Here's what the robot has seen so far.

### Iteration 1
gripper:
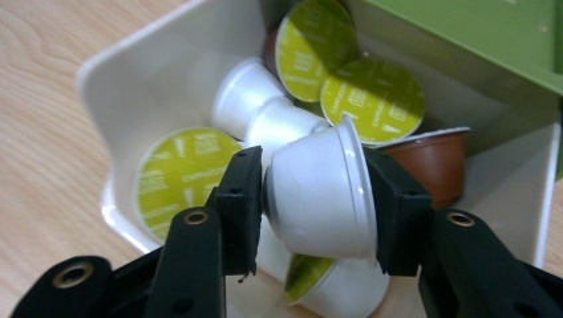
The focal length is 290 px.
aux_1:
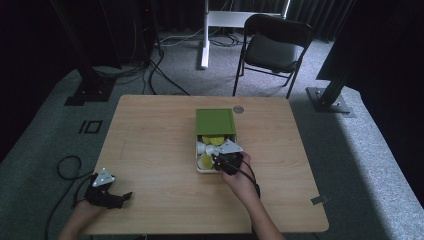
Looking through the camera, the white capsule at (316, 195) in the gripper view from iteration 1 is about 80 mm away.

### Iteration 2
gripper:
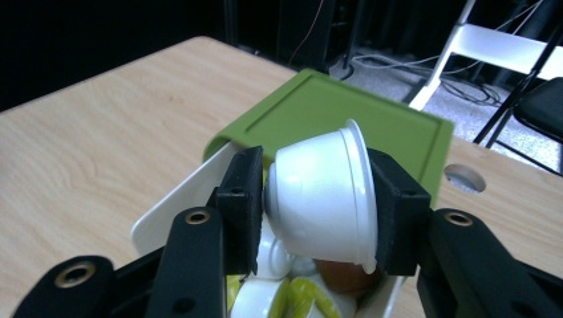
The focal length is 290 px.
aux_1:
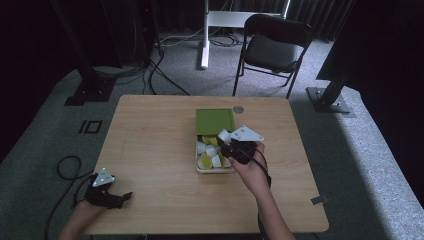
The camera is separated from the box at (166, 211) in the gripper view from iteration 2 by 178 mm.
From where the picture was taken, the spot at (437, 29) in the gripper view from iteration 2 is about 1818 mm away.

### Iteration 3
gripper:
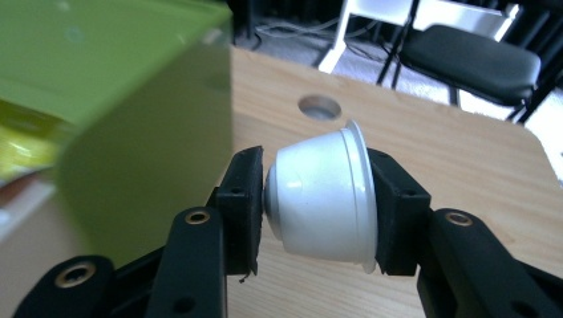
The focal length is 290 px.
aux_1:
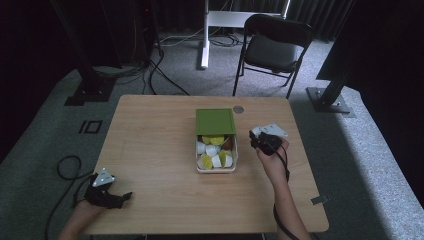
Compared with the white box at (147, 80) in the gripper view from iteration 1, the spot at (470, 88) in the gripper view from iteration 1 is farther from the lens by 28 mm.
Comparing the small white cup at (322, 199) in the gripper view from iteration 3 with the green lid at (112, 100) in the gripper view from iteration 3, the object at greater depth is the green lid.
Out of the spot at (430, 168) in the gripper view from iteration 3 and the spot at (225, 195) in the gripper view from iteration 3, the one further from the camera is the spot at (430, 168) in the gripper view from iteration 3.
